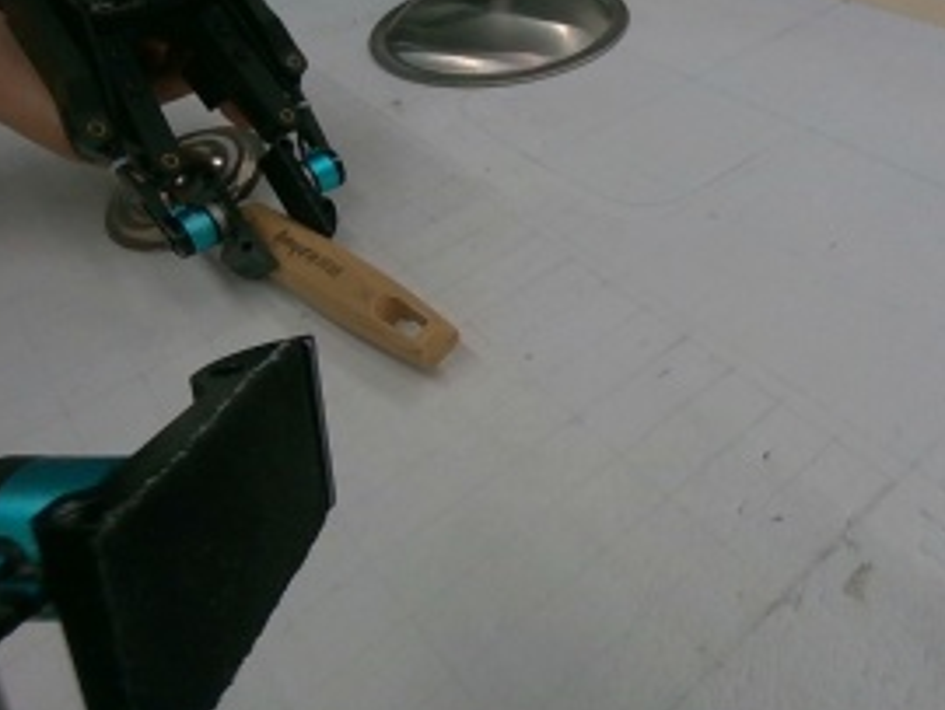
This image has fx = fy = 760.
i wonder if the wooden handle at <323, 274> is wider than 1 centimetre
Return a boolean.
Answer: true
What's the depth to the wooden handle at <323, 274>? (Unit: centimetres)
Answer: 26.2 centimetres
